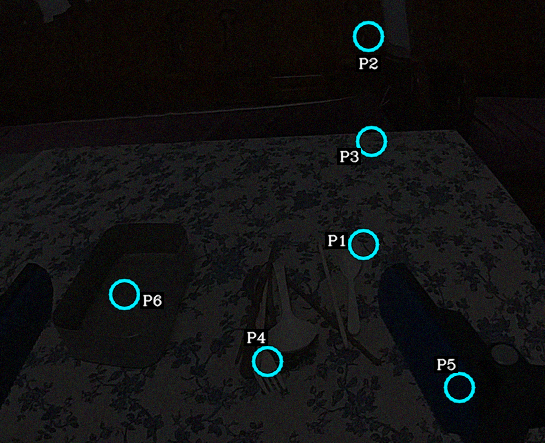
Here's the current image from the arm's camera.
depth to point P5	8 cm
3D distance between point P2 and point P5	152 cm
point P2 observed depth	137 cm
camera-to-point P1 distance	56 cm
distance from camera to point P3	85 cm
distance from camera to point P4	38 cm
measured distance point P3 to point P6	60 cm
